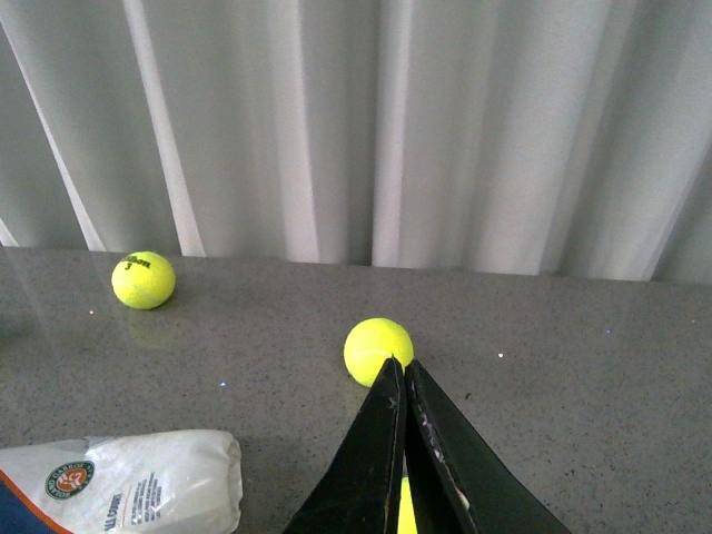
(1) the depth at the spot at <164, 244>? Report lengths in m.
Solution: 0.689 m, roughly.
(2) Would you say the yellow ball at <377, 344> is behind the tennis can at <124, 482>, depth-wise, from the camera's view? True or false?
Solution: true
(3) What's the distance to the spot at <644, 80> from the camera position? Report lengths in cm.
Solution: 49.7 cm, roughly.
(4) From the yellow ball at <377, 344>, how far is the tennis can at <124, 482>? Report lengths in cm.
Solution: ~22.1 cm
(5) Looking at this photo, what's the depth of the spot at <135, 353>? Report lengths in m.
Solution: I'd say 0.481 m.
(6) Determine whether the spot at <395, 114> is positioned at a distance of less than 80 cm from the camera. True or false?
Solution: true
